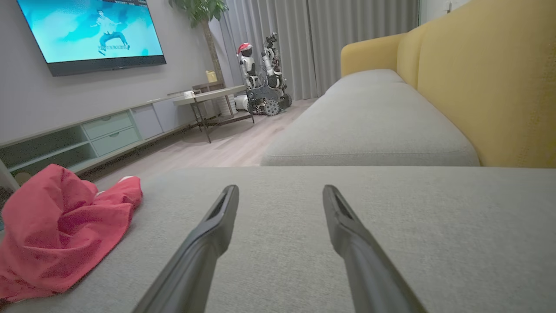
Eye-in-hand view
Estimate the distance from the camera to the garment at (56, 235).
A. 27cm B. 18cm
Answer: A.
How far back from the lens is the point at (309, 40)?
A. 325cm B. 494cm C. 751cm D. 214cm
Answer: A.
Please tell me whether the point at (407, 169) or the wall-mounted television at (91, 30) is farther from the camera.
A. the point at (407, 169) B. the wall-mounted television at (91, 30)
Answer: B.
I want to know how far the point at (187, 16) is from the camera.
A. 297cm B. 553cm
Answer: A.
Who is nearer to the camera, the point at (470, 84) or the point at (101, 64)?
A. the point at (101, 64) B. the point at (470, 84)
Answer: B.
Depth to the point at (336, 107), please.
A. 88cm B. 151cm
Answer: A.
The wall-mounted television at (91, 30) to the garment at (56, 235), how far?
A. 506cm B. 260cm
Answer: B.
